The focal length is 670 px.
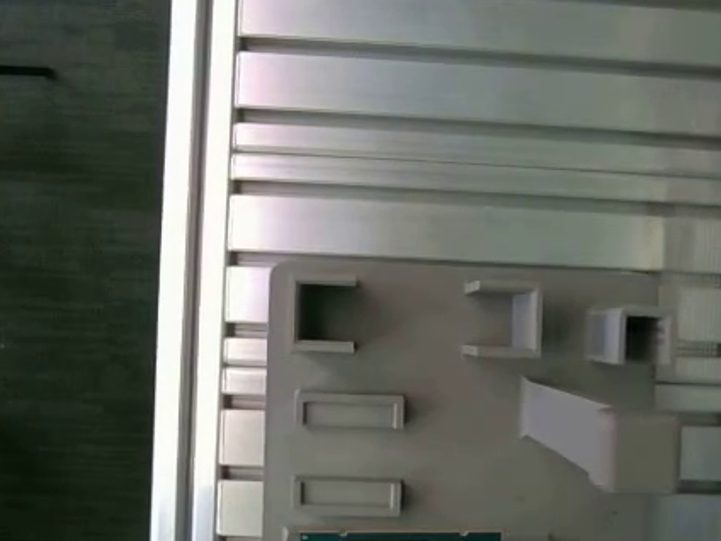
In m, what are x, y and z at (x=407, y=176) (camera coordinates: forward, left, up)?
(0.382, -0.026, 0.052)

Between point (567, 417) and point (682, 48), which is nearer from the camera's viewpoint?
point (567, 417)

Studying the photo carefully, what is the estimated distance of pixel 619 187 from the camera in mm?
383

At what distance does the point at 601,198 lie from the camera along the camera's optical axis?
38.3cm

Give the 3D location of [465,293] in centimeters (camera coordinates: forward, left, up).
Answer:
(37.1, -5.8, -1.3)

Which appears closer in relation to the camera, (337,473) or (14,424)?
(337,473)

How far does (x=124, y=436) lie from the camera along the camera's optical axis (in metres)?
1.191

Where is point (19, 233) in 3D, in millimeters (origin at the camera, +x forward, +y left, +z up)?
(1217, 608, 64)

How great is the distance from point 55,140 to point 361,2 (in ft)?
3.295

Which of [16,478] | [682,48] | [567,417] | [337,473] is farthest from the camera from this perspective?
[16,478]

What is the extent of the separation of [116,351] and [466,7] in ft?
3.279

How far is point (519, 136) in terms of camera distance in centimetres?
38.4

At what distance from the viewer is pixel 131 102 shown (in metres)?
1.232

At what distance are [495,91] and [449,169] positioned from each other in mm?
51

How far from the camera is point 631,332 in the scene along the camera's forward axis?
36.2 cm

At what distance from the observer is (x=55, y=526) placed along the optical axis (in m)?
1.170

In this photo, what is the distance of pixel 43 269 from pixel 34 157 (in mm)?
200

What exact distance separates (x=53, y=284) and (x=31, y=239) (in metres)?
0.091

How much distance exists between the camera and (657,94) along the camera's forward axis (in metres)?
0.386

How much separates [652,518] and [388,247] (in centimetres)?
21.7

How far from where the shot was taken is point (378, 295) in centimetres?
37.1

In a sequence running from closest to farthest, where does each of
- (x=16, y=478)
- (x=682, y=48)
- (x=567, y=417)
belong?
(x=567, y=417)
(x=682, y=48)
(x=16, y=478)

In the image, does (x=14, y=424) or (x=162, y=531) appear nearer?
(x=162, y=531)
